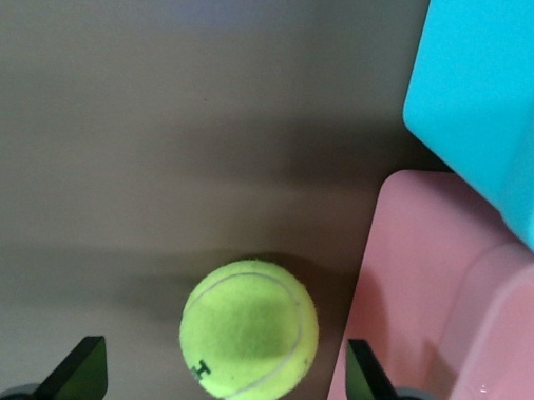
the tennis ball width (real)	6.3cm.
camera range to the pink bin @ x=471, y=320	12.5cm.
farther one between the tennis ball and the blue bin @ x=499, y=100	The tennis ball.
